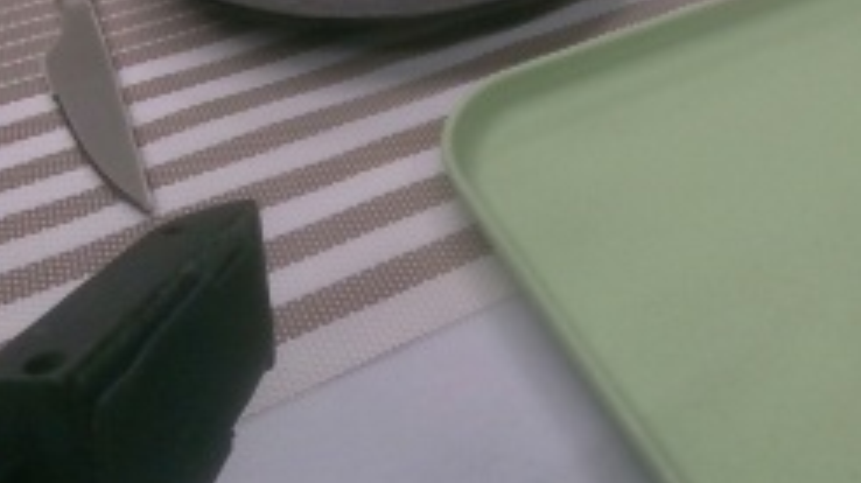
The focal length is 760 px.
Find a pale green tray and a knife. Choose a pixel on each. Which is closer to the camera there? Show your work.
Pale green tray: at (712, 169), depth ≈ 21.7 cm
Knife: at (78, 68), depth ≈ 25.3 cm
Comparison: 21.7 < 25.3
Answer: pale green tray
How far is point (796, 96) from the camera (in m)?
0.239
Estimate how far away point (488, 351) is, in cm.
17.9
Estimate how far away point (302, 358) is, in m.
0.178
